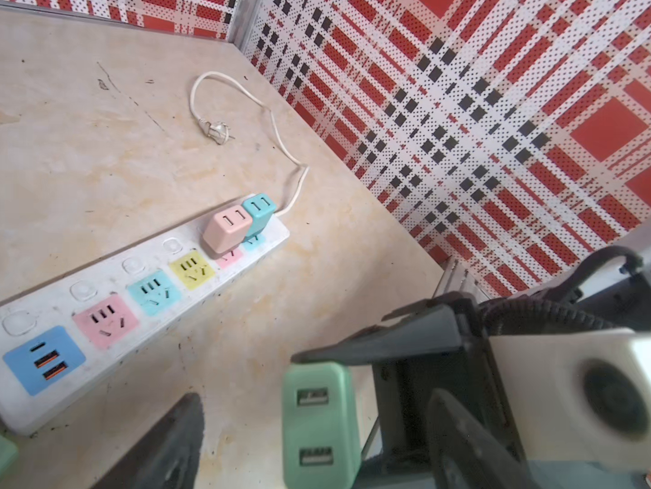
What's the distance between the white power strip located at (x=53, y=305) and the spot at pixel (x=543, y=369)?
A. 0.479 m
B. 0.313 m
B.
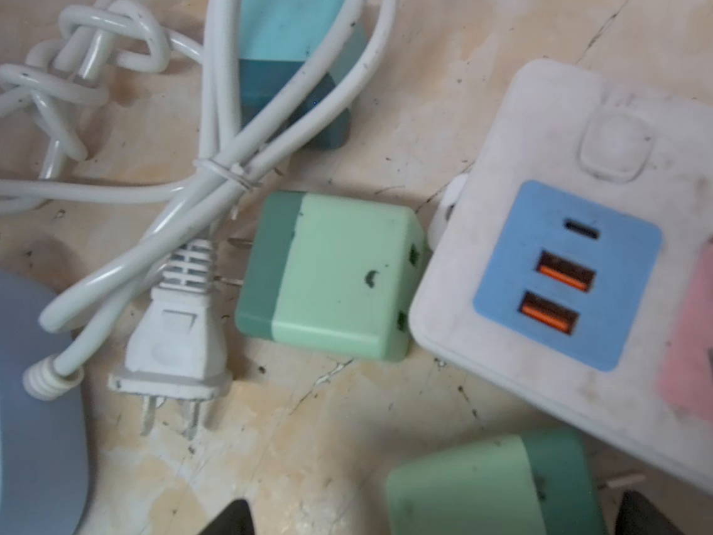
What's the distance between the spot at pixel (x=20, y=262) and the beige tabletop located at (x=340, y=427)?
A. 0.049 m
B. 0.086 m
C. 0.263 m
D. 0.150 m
D.
